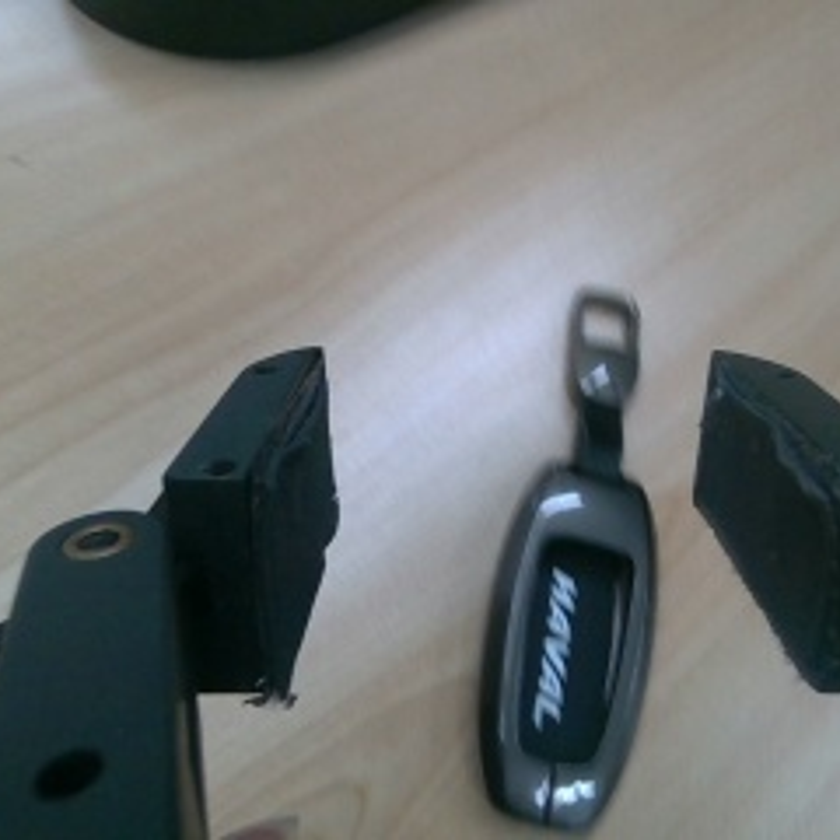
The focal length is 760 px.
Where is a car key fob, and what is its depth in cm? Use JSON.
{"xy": [568, 638], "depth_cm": 19.0}
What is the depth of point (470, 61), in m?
0.291
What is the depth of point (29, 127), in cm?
24.9
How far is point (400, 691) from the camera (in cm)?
19.0
